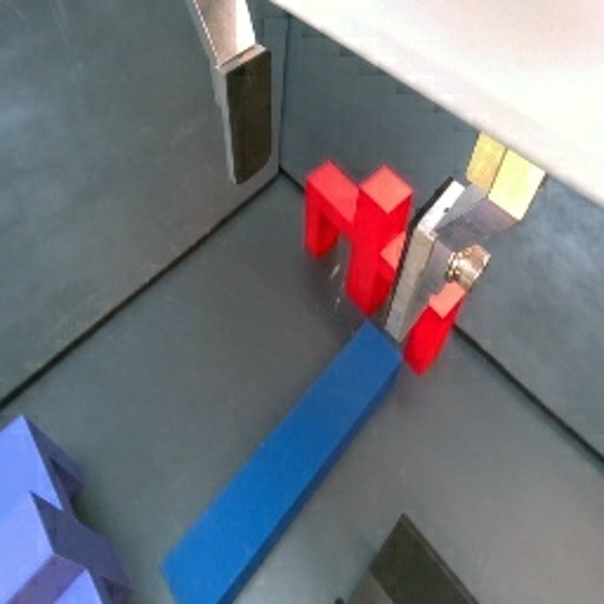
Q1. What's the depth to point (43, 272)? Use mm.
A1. 318

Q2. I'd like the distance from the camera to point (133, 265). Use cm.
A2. 35.7

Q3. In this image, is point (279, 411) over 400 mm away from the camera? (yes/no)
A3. no

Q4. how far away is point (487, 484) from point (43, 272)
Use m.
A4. 0.389

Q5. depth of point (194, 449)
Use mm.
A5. 295

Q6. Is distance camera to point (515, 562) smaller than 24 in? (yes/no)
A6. yes

